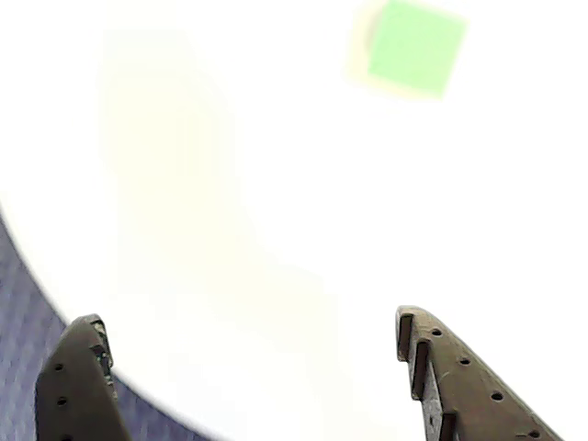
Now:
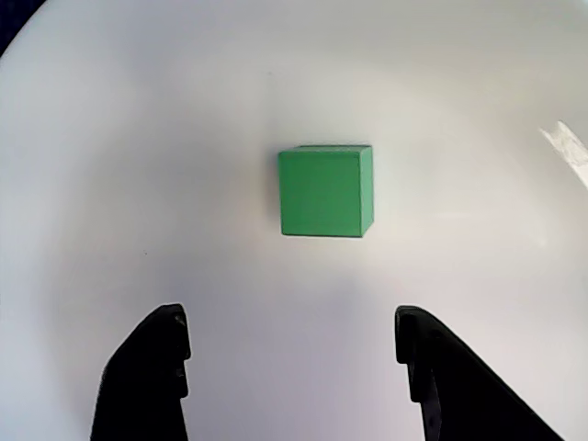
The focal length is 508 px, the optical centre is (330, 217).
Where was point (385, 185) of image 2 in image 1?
out of view
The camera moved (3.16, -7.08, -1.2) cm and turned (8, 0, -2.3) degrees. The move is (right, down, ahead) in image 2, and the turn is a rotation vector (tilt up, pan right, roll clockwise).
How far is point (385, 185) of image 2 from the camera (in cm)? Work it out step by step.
Match in image 1: out of view, so can't triangulate
Depth ≈ 15.2 cm
